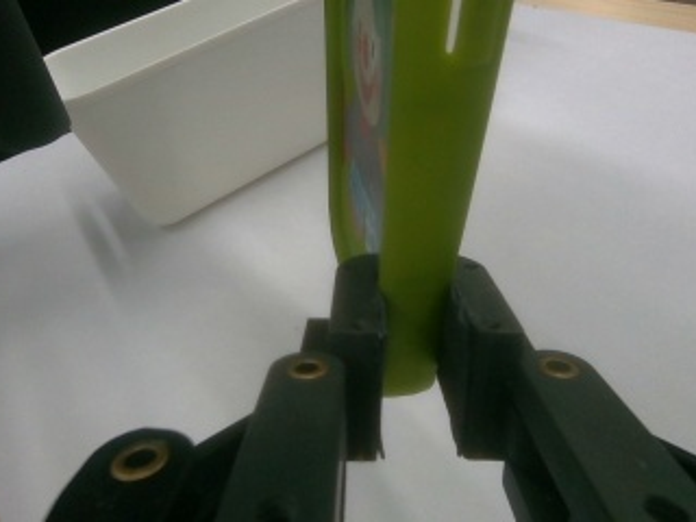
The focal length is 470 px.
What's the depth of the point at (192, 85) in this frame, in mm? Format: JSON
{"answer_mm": 265}
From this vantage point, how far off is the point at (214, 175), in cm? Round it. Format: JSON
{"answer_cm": 30}
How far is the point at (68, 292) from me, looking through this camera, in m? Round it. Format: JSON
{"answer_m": 0.29}
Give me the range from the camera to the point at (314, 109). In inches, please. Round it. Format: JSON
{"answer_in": 12}
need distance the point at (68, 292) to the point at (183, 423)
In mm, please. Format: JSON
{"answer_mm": 134}
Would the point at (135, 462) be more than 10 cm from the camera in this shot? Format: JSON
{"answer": false}
